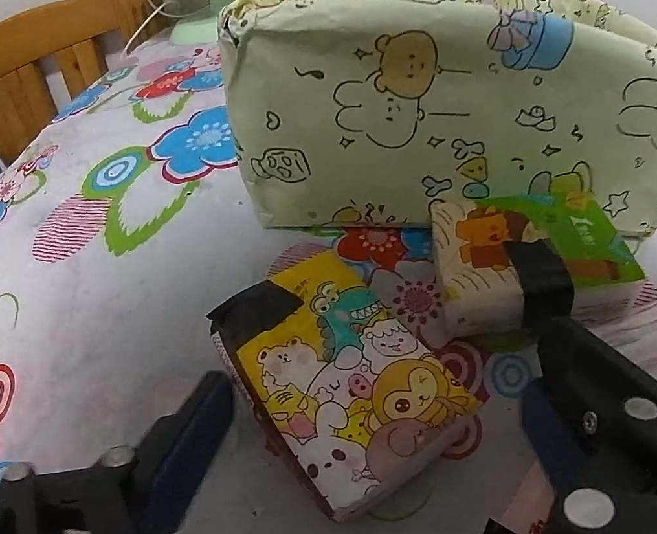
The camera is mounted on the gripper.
the spot at <180, 260> depth from viewpoint:
173 millimetres
camera range to the spot at <634, 42>:
89 millimetres
the spot at <354, 145> distance from lens:
135 millimetres
distance the spot at <180, 260> to the spot at <545, 79>:
163 millimetres
farthest of the spot at <500, 24> and the spot at <327, 119>:
The spot at <327, 119>
the spot at <354, 145> → the spot at <500, 24> length:
65 millimetres
lens-to-spot at <545, 79> distance:
106 millimetres
depth at the spot at <592, 46>:
93 millimetres
